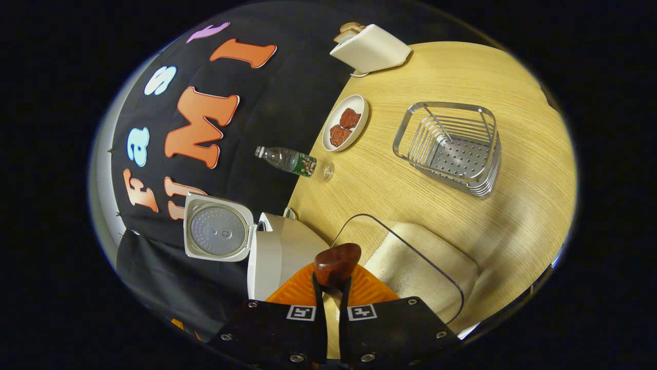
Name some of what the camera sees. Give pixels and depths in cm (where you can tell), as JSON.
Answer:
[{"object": "bench", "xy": [462, 61]}, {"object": "rice cooker", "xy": [274, 254]}, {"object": "wooden spoon", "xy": [336, 263], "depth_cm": 9.0}, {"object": "wire chopstick holder", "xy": [451, 146]}, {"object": "clear rice tray", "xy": [410, 267]}]

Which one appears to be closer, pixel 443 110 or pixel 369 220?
pixel 443 110

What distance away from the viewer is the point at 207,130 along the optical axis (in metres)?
0.50

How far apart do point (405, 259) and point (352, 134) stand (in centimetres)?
32.7

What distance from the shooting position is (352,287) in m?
0.09

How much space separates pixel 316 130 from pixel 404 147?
1.727 ft

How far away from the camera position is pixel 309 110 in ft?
2.11

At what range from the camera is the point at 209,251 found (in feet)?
1.23

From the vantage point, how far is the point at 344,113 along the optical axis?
18.35 inches

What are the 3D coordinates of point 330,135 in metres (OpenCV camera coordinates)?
(-0.002, -0.189, 0.497)

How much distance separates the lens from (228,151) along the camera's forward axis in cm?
59.8

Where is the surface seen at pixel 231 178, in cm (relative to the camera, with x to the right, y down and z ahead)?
(-46.6, -5.5, 66.3)

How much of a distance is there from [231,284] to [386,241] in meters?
0.99

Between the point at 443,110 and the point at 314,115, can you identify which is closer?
the point at 443,110

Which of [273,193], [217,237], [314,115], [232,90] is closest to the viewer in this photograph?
[217,237]

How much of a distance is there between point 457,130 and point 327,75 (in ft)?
2.15

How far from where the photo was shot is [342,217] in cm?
37.6

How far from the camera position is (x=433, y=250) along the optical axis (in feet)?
0.52
